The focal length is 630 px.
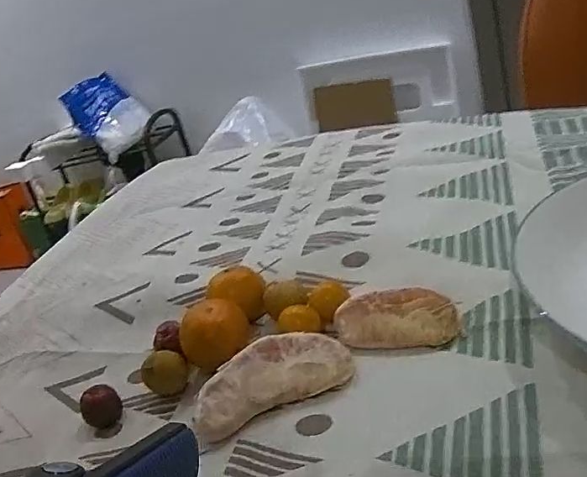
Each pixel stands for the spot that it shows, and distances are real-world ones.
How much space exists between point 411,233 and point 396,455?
193 mm

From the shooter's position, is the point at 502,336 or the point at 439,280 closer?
the point at 502,336

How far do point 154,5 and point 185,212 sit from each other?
1.62 meters

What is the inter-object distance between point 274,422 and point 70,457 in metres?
0.13

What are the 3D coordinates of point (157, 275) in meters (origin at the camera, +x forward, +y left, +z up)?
(0.487, 0.107, -0.027)

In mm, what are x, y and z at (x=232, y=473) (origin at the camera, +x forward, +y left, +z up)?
(291, 32, -113)

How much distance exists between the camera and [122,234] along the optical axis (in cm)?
59.7

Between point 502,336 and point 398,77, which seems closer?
point 502,336

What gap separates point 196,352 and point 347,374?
0.295 feet

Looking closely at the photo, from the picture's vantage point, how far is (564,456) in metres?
0.24

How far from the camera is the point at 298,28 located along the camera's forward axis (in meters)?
1.87

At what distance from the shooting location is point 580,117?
0.55 m

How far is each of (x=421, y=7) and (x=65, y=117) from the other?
138.6 cm

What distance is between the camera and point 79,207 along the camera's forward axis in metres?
2.03

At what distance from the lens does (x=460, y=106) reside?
1816 mm

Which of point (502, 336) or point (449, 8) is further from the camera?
point (449, 8)

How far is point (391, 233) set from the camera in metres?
0.44

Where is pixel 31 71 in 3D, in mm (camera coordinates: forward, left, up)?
(2250, 1038, 651)

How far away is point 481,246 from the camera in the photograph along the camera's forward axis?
39.9 centimetres

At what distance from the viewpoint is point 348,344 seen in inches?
13.81

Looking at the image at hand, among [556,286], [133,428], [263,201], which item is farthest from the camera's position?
[263,201]

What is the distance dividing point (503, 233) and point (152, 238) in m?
0.31

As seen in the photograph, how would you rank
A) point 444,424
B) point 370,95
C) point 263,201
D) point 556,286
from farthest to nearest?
point 370,95
point 263,201
point 556,286
point 444,424
